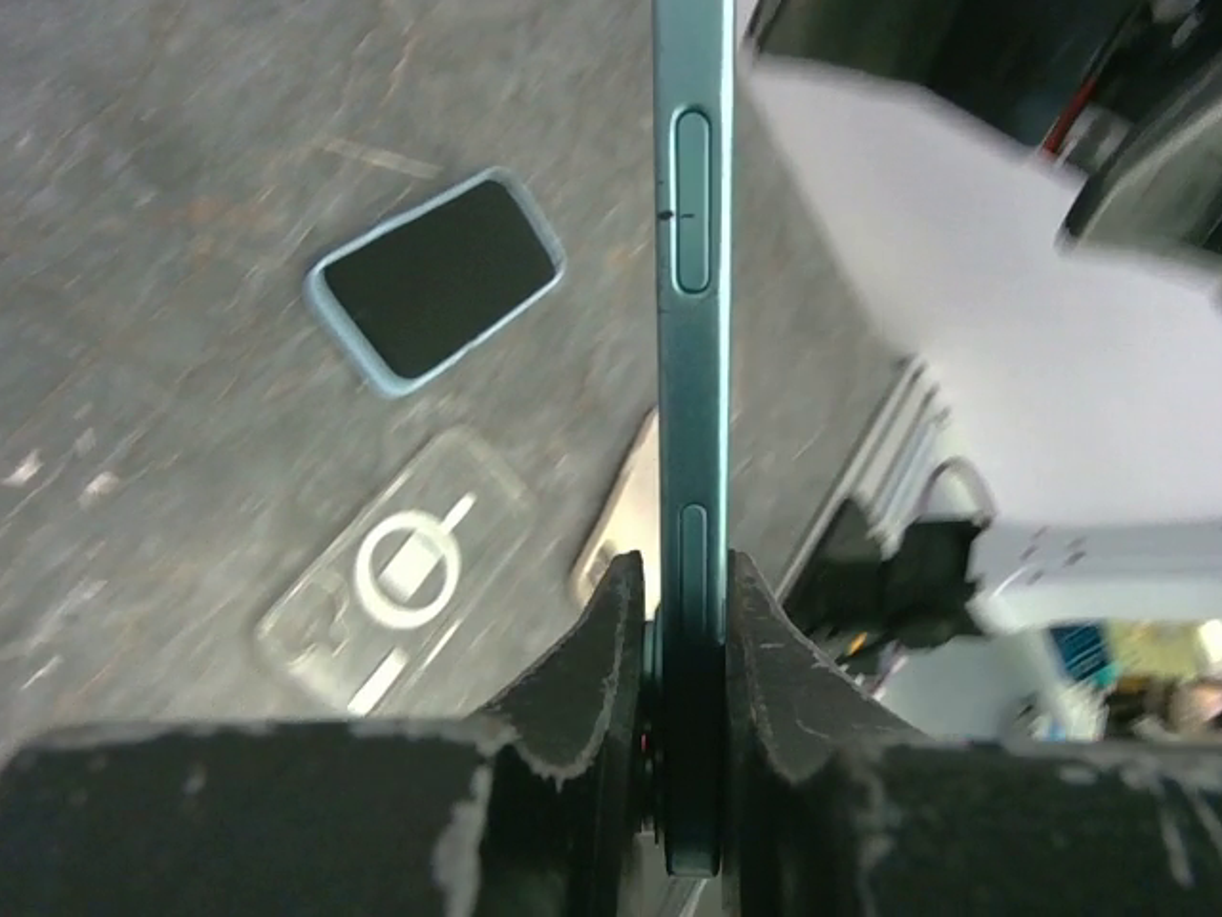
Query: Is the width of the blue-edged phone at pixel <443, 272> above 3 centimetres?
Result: yes
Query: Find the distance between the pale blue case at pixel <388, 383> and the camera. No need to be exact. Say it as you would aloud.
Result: forty-three centimetres
